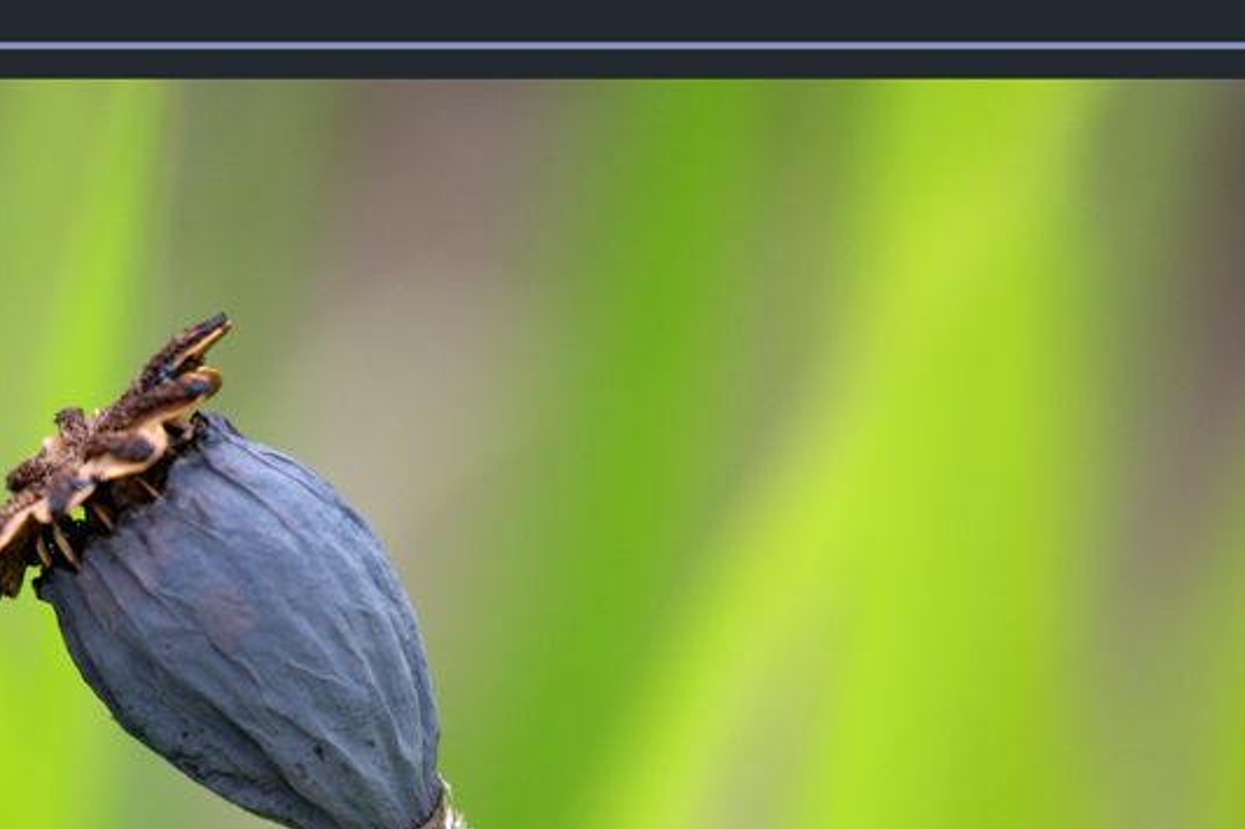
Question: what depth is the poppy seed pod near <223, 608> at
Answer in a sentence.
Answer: The camera sees the poppy seed pod near <223, 608> at a depth of 6.9 inches.

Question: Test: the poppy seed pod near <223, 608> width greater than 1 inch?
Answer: no

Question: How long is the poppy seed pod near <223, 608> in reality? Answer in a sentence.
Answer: Taking its longest dimension, the poppy seed pod near <223, 608> measures about 1.0 inches.

